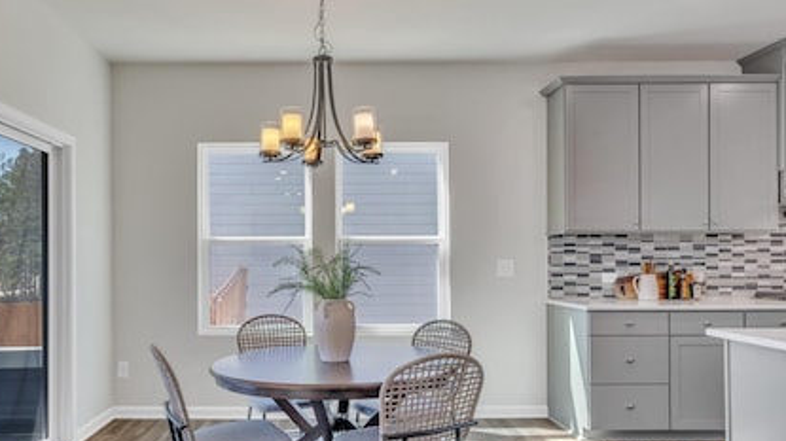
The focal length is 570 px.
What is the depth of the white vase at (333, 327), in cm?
253.7
